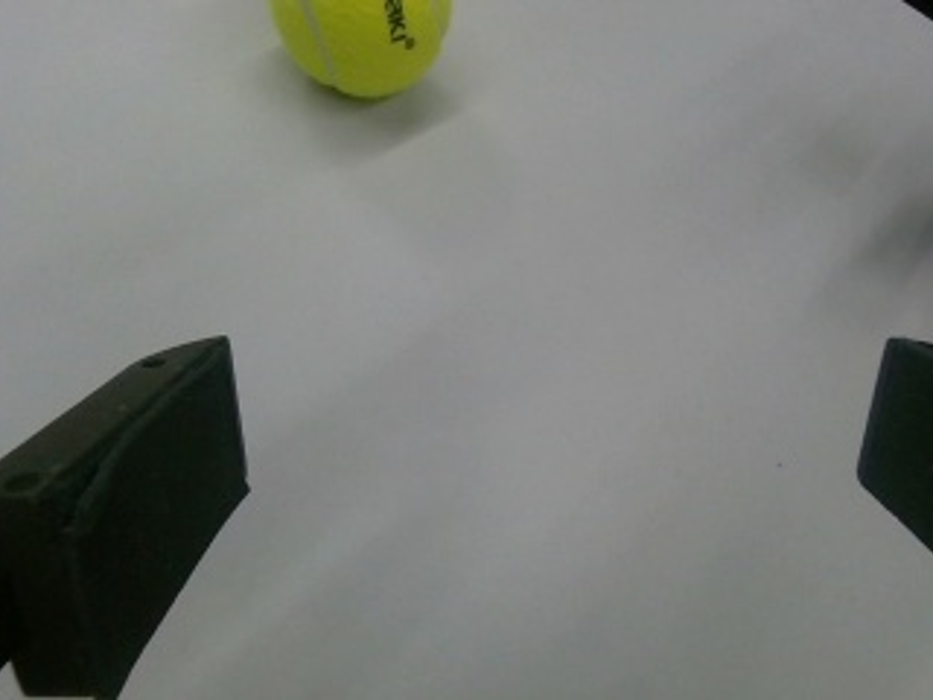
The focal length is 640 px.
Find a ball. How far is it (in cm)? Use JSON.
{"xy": [362, 42], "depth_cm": 21.4}
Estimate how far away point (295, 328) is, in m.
0.203
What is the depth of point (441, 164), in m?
0.249
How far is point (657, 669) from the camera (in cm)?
18.0
